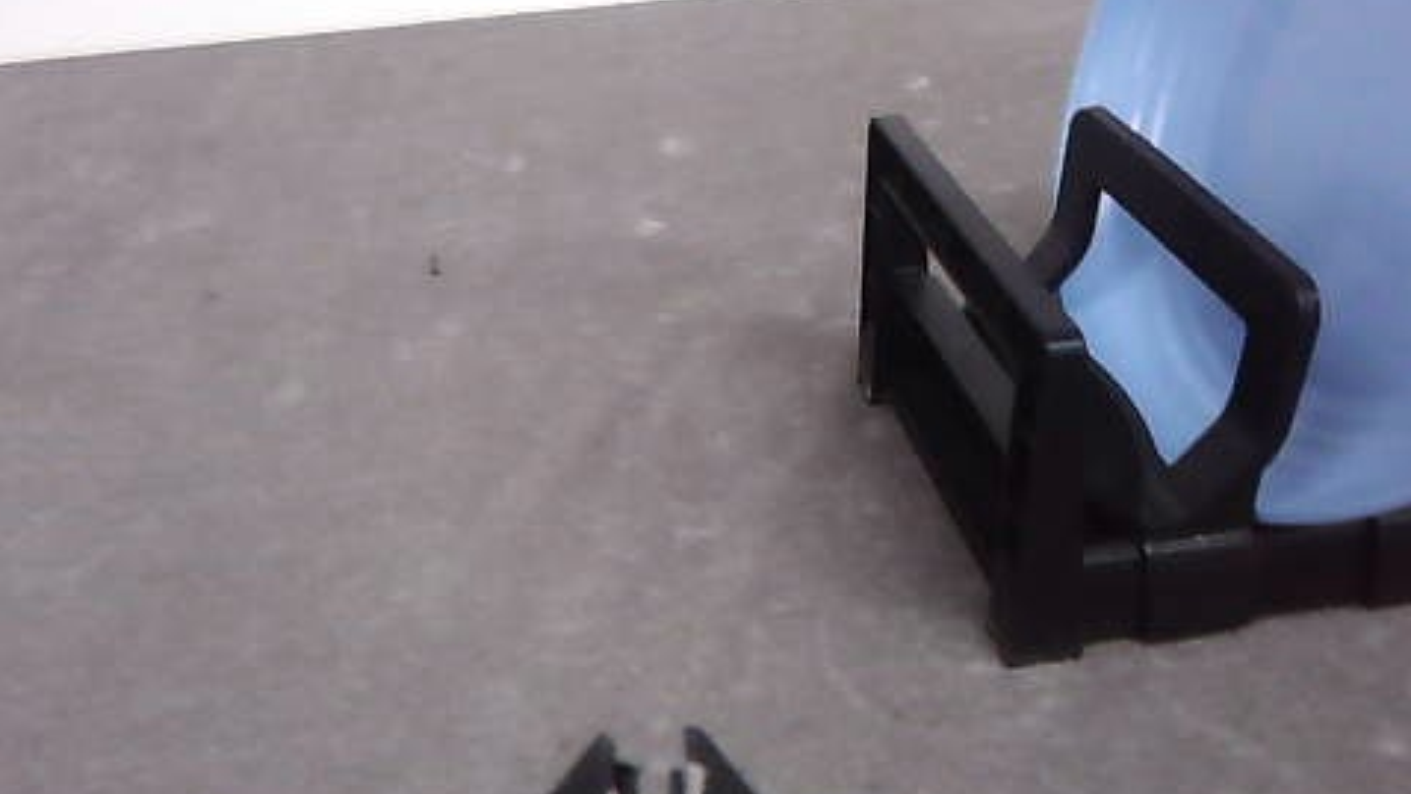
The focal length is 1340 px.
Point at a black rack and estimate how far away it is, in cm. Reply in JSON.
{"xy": [1099, 541], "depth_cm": 28.5}
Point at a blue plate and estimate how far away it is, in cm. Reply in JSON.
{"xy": [1323, 25], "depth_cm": 32.6}
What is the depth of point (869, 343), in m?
0.371
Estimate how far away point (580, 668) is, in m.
0.296
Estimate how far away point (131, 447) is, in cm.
38.4
